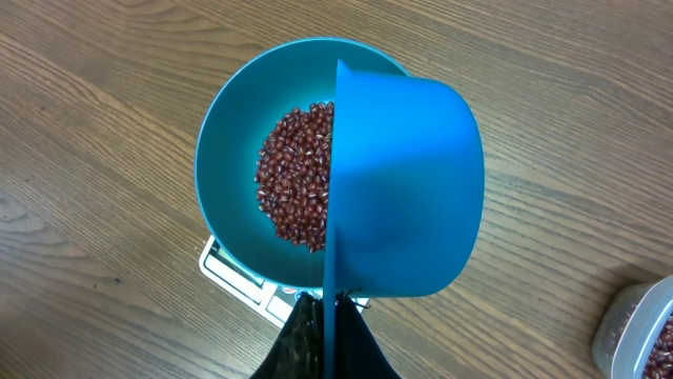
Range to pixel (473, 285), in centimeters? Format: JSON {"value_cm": 29.2}
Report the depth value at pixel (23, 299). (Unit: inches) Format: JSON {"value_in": 14.4}
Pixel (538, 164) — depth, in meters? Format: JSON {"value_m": 0.294}
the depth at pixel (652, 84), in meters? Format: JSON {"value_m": 0.286}
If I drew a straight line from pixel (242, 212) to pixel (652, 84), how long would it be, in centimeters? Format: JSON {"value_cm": 35.8}
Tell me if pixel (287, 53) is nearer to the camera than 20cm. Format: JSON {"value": false}
